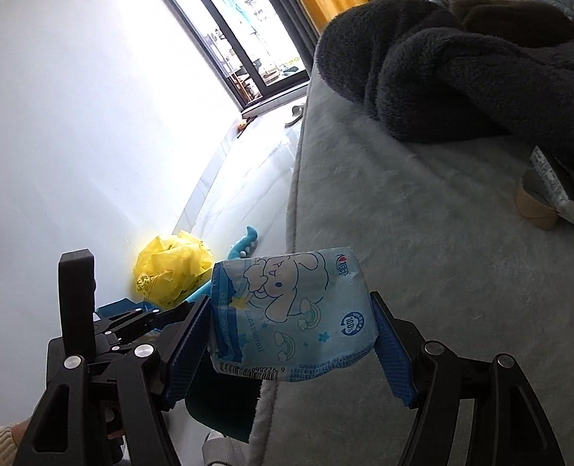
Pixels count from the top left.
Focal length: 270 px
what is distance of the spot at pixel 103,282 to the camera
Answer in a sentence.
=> The photo places the spot at pixel 103,282 at a depth of 83.3 cm.
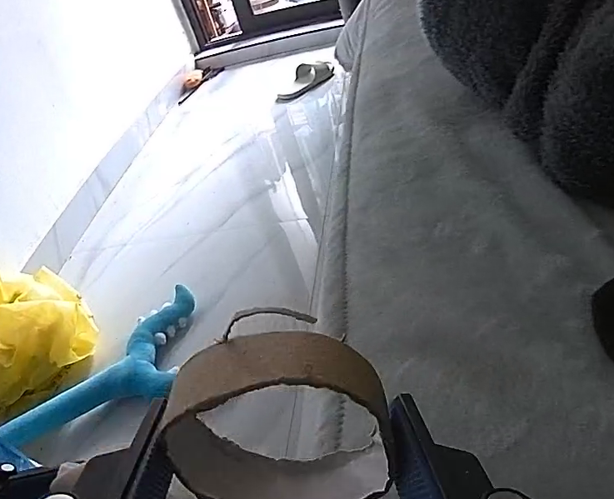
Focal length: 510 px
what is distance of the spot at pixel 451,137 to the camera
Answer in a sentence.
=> The photo places the spot at pixel 451,137 at a depth of 36.0 cm.
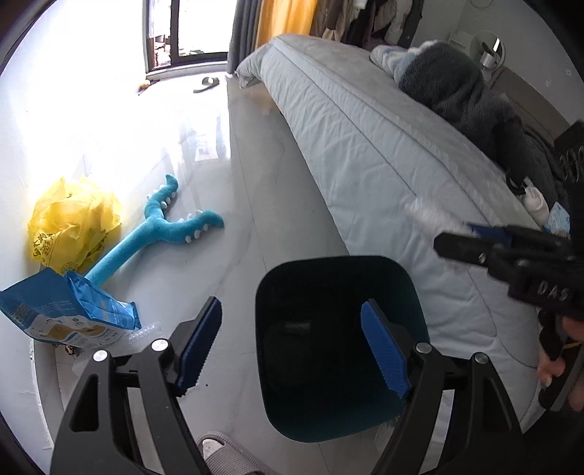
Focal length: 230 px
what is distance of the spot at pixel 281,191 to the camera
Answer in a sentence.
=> The photo places the spot at pixel 281,191 at a depth of 72.4 cm.
